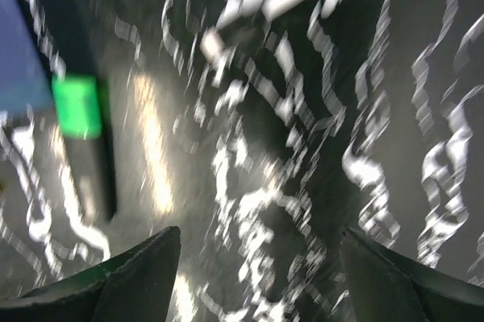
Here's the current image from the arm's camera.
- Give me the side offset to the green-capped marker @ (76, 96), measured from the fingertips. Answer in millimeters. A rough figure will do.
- Left 113 millimetres
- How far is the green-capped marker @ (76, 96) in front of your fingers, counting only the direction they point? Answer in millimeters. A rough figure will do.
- ~91 millimetres
